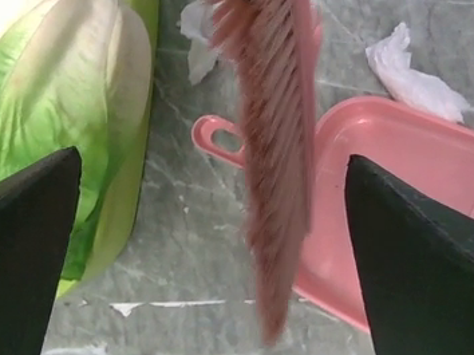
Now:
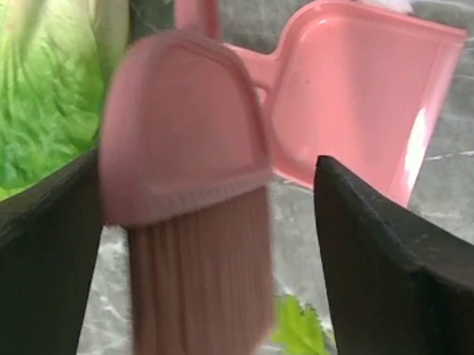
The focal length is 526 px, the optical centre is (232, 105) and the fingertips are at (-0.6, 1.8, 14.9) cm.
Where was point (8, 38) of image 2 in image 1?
[12, 94]
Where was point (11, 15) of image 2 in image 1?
[20, 70]
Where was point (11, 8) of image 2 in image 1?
[21, 63]
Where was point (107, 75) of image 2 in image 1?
[115, 151]
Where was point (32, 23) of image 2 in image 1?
[41, 82]
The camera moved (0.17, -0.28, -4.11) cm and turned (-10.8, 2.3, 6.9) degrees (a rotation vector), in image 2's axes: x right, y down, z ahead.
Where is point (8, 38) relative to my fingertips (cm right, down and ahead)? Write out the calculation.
Same point in image 1: (12, 94)
Lens distortion: small
Corrected for the turn = (12, 94) rotated by (10.8, -2.3, -6.9) degrees = (-23, 21)
Disparity in x = -23 - 8 = -31 px
Pixels from centre = -23 - 232 = -255 px
Depth = (focal length * move right - pixels from centre * move ahead) / disparity = (526 * 0.17 - (-255) * (-4.11)) / (-31) = (89.42 - 1048.05) / (-31) = -958.63 / (-31) = 30.9 cm
Right of the camera = (x - centre x) * depth / focal length = (8 - 232) * 30.9 / 526 = -13.2 cm
Down from the camera = (y - centre y) * depth / focal length = (38 - 105) * 30.9 / 526 = -3.9 cm
From the fingertips = (right, down, depth) - fingertips = (-13.2, -3.9, 30.9) - (-0.6, 1.8, 14.9) = (-12.6, -5.7, 16.0) cm
Between the fingers? no
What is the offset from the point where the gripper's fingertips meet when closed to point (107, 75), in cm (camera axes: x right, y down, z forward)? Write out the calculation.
Same point in image 1: (115, 151)
Lens distortion: small
Corrected for the turn = (115, 151) rotated by (10.8, -2.3, -6.9) degrees = (93, 67)
Disparity in x = 93 - 107 = -14 px
Pixels from centre = 93 - 232 = -139 px
Depth = (focal length * move right - pixels from centre * move ahead) / disparity = (526 * 0.17 - (-139) * (-4.11)) / (-14) = (89.42 - 571.29) / (-14) = -481.87 / (-14) = 34.4 cm
Right of the camera = (x - centre x) * depth / focal length = (107 - 232) * 34.4 / 526 = -8.2 cm
Down from the camera = (y - centre y) * depth / focal length = (75 - 105) * 34.4 / 526 = -2.0 cm
From the fingertips = (right, down, depth) - fingertips = (-8.2, -2.0, 34.4) - (-0.6, 1.8, 14.9) = (-7.6, -3.8, 19.5) cm
Between the fingers? no
